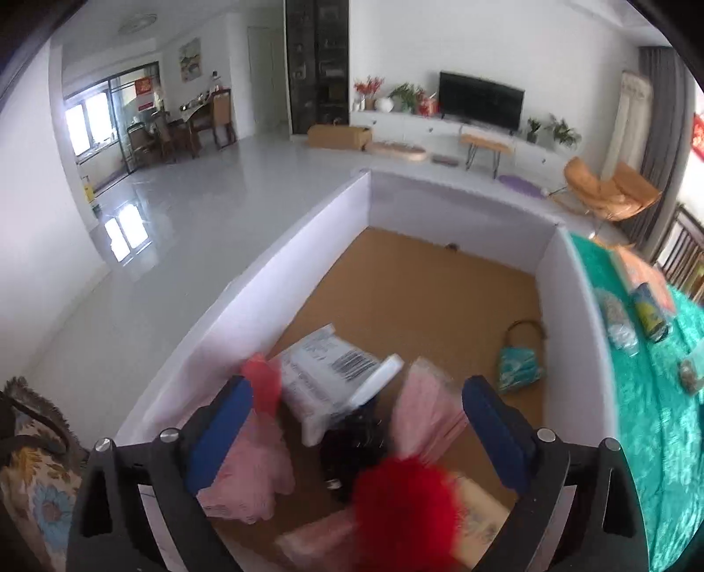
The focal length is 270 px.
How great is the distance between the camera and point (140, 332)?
106.8 cm

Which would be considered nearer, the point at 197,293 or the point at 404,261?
the point at 404,261

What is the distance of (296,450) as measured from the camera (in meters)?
0.195

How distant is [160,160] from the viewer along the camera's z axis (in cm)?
308.0

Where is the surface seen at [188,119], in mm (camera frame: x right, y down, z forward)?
(-2342, -2538, 2623)

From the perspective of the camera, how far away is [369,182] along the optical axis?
1.239ft

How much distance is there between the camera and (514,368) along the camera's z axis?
0.241m

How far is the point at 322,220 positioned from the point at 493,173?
2.619 m

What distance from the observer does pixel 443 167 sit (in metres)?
2.195

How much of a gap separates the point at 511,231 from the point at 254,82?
4602mm

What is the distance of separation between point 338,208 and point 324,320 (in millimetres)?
139

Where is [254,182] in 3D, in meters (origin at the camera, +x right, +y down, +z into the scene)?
(-0.882, -1.034, 2.092)

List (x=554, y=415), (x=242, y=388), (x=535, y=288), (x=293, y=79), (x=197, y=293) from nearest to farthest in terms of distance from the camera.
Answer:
(x=242, y=388)
(x=554, y=415)
(x=535, y=288)
(x=197, y=293)
(x=293, y=79)

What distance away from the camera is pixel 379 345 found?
0.896 feet

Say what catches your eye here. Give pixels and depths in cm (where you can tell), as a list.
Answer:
- patterned cushion [35, 475]
- white-walled box [282, 282]: 26.2 cm
- small teal bag [519, 365]: 24.0 cm
- orange chair [612, 189]
- barcode [326, 370]
- fluffy red pompom [405, 506]: 10.0 cm

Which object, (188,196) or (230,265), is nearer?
(230,265)

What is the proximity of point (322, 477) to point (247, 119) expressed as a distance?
181.41 inches

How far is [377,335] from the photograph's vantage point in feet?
0.926
